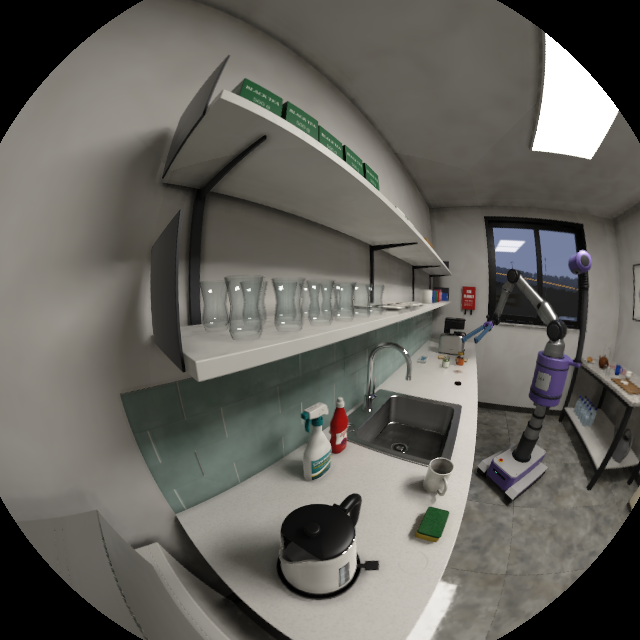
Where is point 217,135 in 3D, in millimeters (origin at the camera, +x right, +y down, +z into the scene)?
(-153, -275, 221)

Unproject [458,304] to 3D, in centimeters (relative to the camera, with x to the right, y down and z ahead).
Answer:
(179.2, -20.1, 246.0)

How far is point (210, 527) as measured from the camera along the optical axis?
335 millimetres

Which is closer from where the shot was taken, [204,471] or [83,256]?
[83,256]

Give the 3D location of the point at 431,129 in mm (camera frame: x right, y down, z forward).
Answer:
(792, -1354, 1003)

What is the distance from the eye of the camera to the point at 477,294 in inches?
89.91

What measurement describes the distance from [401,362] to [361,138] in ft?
5.280

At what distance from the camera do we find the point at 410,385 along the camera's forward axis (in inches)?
50.33

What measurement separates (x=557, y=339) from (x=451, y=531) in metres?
1.413

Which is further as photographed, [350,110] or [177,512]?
[350,110]

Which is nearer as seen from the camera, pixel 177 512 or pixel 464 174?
pixel 177 512

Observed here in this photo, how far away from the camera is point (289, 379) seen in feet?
2.236

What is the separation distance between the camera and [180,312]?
1.329 feet

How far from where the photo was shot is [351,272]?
93.5cm

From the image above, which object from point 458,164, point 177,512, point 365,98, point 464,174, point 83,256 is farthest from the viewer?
point 464,174

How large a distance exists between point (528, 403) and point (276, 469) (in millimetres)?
3229

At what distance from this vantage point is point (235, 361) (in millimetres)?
221

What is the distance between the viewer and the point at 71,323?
21.3 cm

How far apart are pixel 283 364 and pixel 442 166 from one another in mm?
2137

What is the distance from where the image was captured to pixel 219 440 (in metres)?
0.482

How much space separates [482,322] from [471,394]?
1.738 m

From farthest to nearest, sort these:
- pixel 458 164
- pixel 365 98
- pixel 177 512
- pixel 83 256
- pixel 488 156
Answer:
pixel 458 164 > pixel 488 156 > pixel 365 98 > pixel 177 512 > pixel 83 256

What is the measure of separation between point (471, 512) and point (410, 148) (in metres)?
2.828
